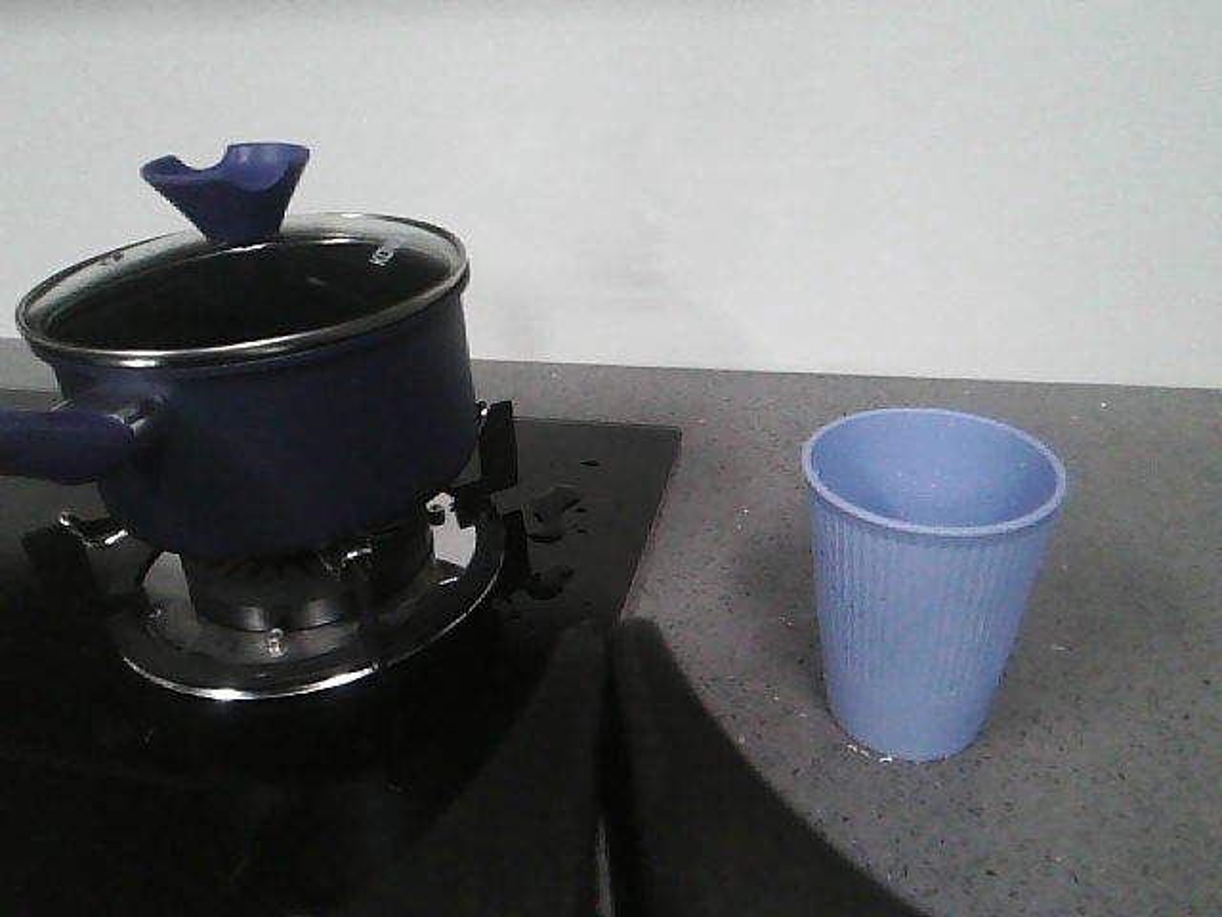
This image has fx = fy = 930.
(1) Which side should I shove the light blue plastic cup from, left or right, so it slides out of the frame across the closer side edge?
Solution: Left
(2) If the light blue plastic cup swapped spots with whatever lies at the centre of the frame, would the light blue plastic cup head left or right?
Solution: Left
